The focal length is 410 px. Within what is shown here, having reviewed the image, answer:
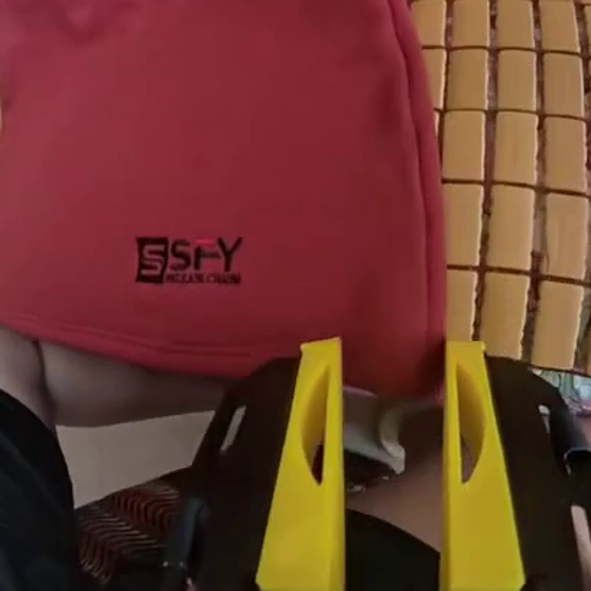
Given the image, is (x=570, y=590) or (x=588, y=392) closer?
(x=570, y=590)

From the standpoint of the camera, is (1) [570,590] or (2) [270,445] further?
(2) [270,445]

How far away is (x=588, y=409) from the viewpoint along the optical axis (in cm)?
15.7

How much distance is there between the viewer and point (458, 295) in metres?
0.171

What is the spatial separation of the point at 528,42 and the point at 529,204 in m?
0.093

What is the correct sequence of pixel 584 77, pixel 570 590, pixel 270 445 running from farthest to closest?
pixel 584 77, pixel 270 445, pixel 570 590

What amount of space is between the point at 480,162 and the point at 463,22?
8.9 cm

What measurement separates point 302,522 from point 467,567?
3.0 cm

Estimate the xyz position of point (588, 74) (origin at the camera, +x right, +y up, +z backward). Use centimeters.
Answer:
(13.7, 11.6, -15.1)

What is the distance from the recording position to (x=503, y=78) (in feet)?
0.558

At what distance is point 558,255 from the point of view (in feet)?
0.497

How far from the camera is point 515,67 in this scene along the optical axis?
0.168 m

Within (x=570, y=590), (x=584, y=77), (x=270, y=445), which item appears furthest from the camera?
(x=584, y=77)

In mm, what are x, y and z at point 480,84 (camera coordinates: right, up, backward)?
(86, 108, -175)

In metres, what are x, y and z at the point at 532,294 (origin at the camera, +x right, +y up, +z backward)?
(0.103, 0.003, -0.157)

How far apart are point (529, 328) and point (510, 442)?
0.344 ft

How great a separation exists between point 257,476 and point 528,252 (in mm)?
147

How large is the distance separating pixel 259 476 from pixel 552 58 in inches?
8.73

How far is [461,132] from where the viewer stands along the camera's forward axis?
176 mm

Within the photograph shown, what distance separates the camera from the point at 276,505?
2.75 inches

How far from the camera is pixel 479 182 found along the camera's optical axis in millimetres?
171

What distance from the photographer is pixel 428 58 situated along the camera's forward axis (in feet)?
0.620
